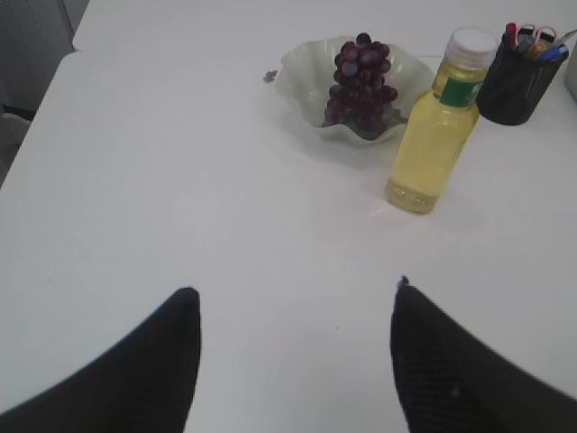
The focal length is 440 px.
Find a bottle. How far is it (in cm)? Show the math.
Location: (433, 143)
Endpoints: (413, 106), (469, 134)
Size in pixels = √((469 - 413)² + (134 - 106)²) = 63 px
Real size ≈ 5.7 cm
Distance = focal length · real size / size in pixels = 440 · 5.7 / 63 = 39.8 cm
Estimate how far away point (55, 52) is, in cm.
132.4
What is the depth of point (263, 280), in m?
0.439
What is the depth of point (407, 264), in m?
0.460
